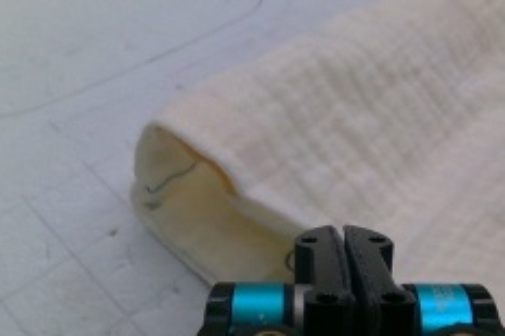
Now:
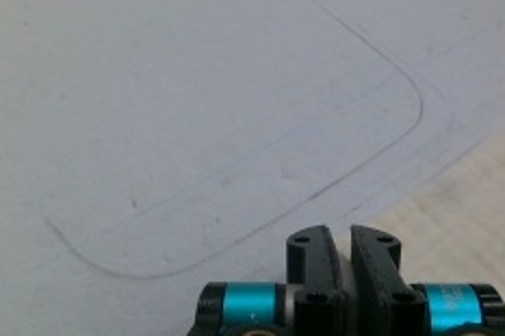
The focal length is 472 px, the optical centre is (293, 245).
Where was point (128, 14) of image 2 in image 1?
out of view
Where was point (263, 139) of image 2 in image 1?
[110, 23]
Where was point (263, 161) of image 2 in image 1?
[108, 38]
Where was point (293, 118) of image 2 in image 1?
[141, 8]
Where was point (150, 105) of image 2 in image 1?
[8, 2]
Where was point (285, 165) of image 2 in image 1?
[128, 40]
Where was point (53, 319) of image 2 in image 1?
out of view
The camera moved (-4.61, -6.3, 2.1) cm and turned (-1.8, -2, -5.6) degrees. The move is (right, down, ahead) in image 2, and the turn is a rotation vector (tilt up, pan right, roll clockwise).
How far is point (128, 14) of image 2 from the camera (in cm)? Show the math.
In image 1: out of view, so can't triangulate
Depth ≈ 18.9 cm
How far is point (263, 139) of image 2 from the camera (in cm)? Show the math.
In image 1: (110, 23)
Lens distortion: small
With the camera's turn undone = (110, 23) rotated by (1.8, 2, 5.6) degrees = (149, -9)
Parallax in y = -9 - 139 = -148 px
Pixels from centre = -9 - 245 = -254 px
Depth = (focal length · move down - pixels from centre · move ahead) / parallax = (472 · (-6.3) - (-254) · 2.1) / (-148) = (-2973.6 - (-533.4)) / (-148) = -2440.2 / (-148) = 16.5 cm
